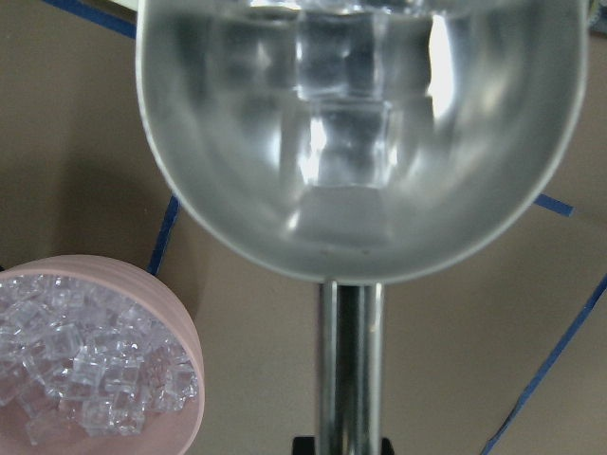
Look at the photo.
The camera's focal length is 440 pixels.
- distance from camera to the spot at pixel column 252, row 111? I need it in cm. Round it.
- 14 centimeters or so.
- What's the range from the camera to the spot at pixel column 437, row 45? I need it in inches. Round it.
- The spot at pixel column 437, row 45 sits about 5 inches away.
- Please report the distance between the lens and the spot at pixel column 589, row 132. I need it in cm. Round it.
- Its depth is about 36 centimeters.
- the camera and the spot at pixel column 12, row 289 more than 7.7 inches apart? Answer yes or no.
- Yes.
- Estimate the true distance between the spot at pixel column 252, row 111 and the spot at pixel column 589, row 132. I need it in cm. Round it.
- About 34 centimeters.
